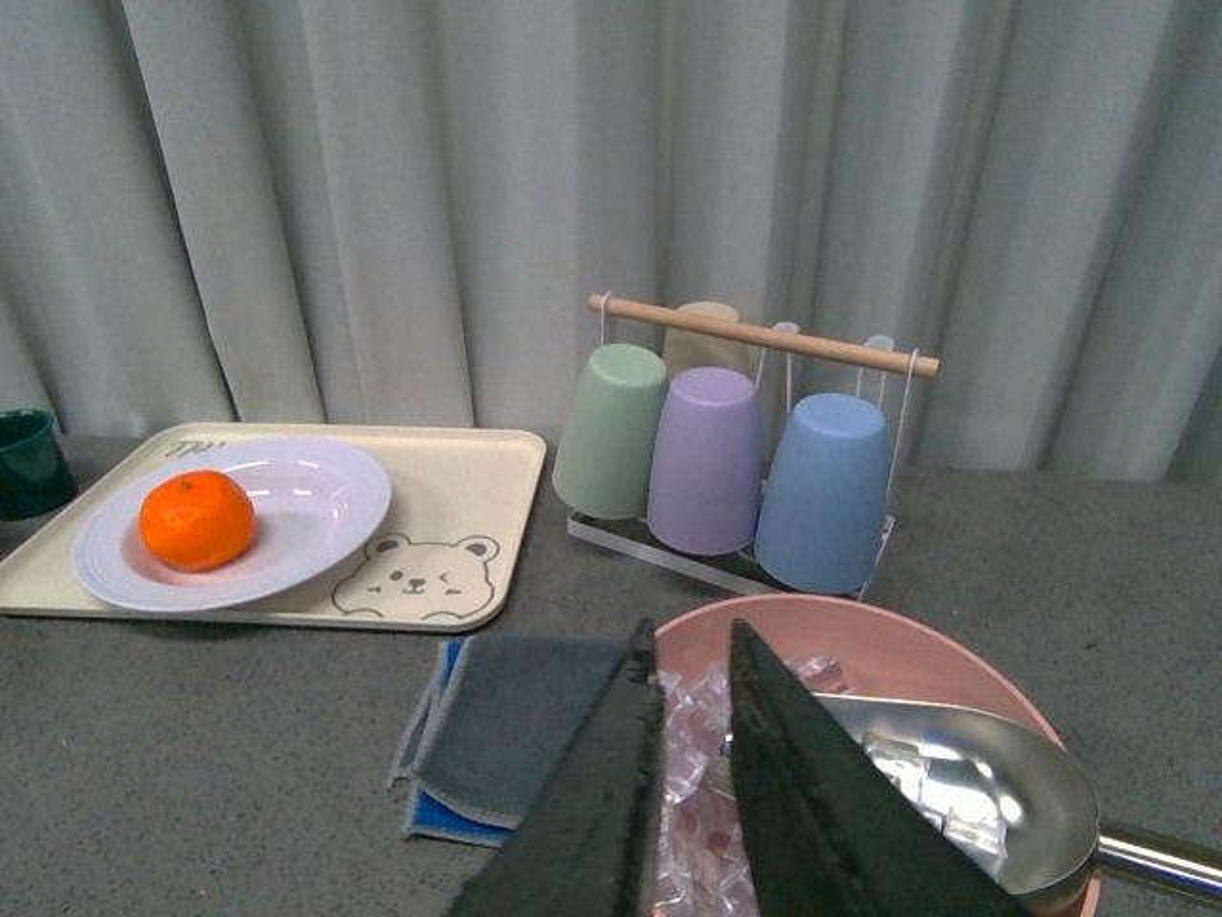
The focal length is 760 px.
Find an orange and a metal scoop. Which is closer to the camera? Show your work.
Orange: pixel (197, 516), depth ≈ 54.2 cm
Metal scoop: pixel (982, 753), depth ≈ 30.9 cm
Compare the depths: 30.9 < 54.2
Closer: metal scoop
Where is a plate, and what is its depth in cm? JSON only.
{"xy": [319, 491], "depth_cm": 65.3}
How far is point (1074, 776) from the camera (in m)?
0.286
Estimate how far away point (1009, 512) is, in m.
0.645
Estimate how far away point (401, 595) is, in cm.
55.0
